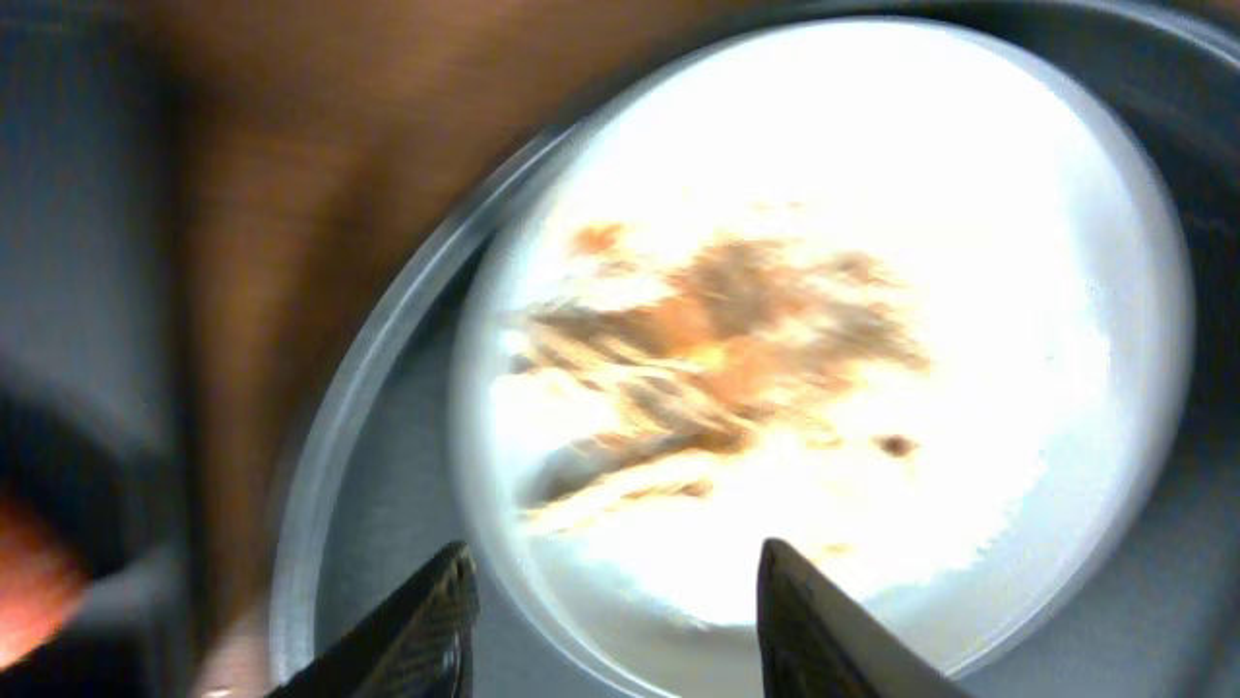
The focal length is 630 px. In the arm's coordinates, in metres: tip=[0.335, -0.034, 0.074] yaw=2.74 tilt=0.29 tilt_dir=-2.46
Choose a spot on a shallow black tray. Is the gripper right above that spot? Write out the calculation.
Shallow black tray: at (1144, 640)
Going straight down, the gripper lands at: (579, 421)
Error right in the picture ≈ 0.203 m
Error up in the picture ≈ -0.093 m
Picture right, in the arm's axes = (cos(yaw), sin(yaw)) = (cos(2.74), sin(2.74)) = (-0.920, 0.391)
Picture up, in the arm's axes = (-sin(yaw), cos(yaw)) = (-0.391, -0.920)
Move = error right × picture right + error up × picture up = 0.203 × (-0.920, 0.391) + (-0.093) × (-0.391, -0.920) = (-0.150, 0.165) m
New position = tip + move = (0.335, -0.034) + (-0.150, 0.165) = (0.185, 0.131) m
Length of the move = √((-0.150)² + 0.165²) = 0.223 m
Lined up (within 0.02 m)? 0.223 ≥ 0.02, so no
